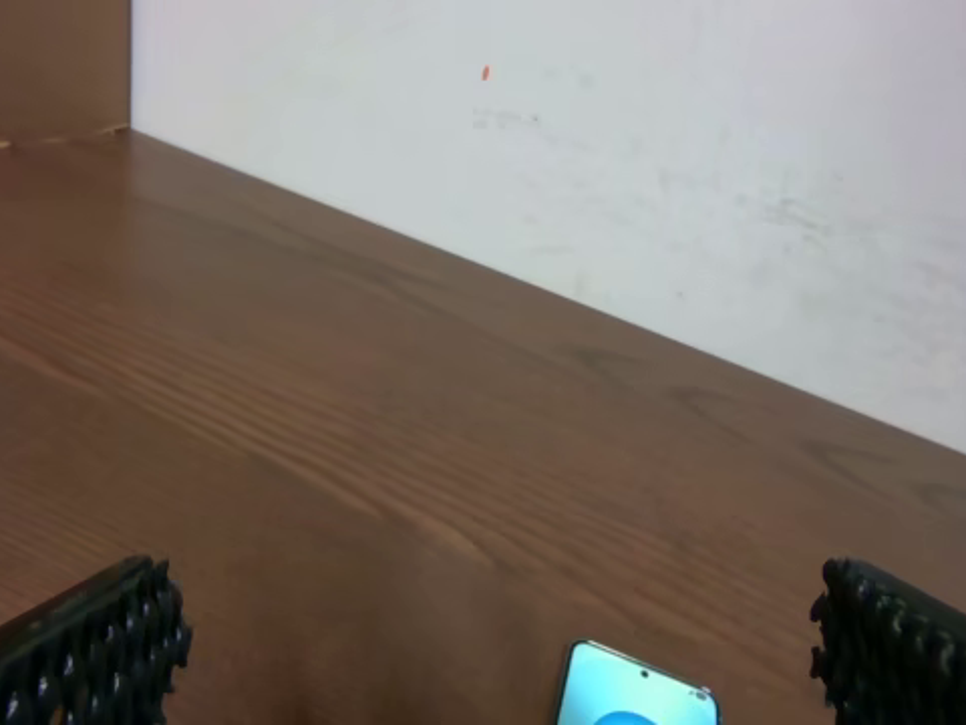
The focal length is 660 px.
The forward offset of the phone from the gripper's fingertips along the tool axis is 113 millimeters.
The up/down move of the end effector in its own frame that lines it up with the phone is 171 millimeters down.
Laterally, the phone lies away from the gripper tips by 46 millimeters right.
